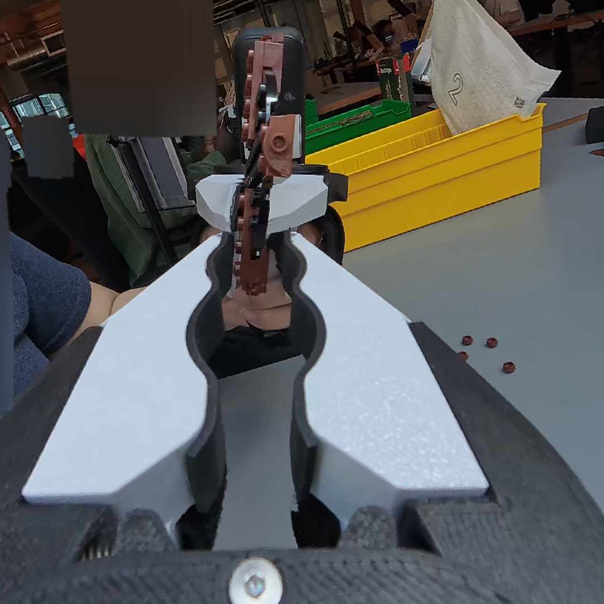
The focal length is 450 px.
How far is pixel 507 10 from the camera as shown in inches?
138.21

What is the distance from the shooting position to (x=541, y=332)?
1.177 ft

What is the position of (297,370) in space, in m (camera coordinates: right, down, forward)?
(-0.007, 0.059, 0.406)

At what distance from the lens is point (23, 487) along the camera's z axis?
6.3cm

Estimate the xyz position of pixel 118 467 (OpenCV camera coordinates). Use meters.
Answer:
(-0.028, 0.024, 0.067)

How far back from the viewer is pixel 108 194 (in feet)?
3.997

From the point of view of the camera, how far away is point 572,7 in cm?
228.6

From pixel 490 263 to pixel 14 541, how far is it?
0.473m

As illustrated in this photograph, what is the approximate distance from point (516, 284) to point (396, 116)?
515 millimetres

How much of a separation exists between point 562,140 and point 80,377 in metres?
0.824

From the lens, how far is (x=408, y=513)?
2.60 inches

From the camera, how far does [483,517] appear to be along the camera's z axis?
0.213 feet

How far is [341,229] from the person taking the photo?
291 millimetres

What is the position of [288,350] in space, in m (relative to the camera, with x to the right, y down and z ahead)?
(-0.016, 0.043, 0.423)

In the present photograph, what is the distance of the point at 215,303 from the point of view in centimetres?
10.4
